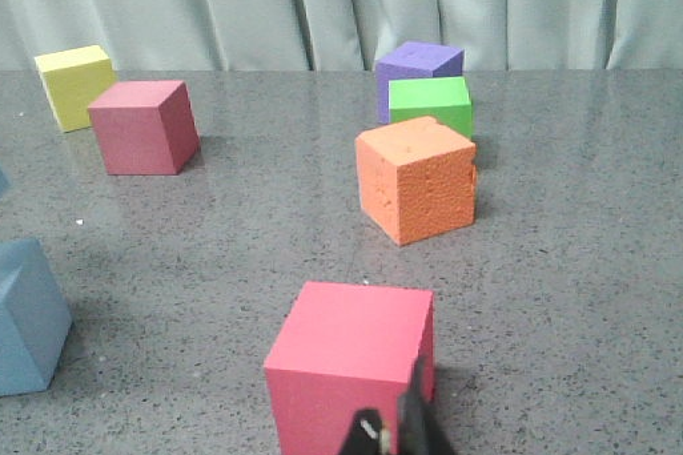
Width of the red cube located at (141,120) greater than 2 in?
yep
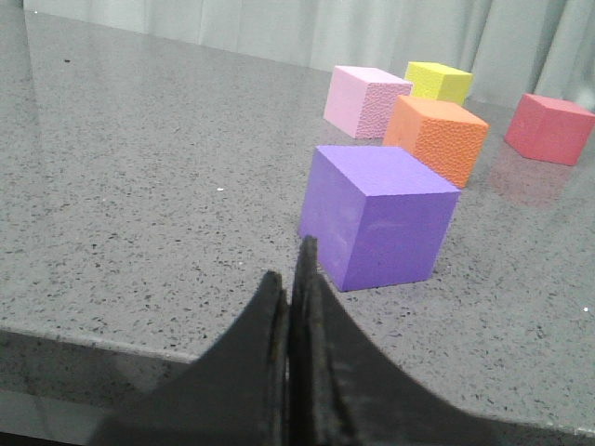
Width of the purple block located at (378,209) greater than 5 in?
nope
